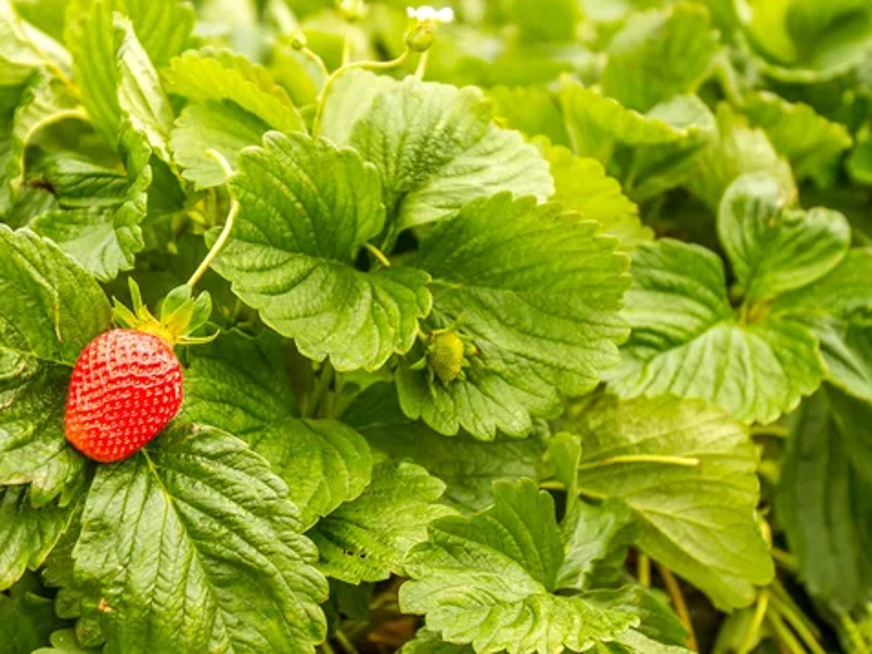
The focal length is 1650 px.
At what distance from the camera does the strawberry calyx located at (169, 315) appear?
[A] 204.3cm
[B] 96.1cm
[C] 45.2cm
[C] 45.2cm
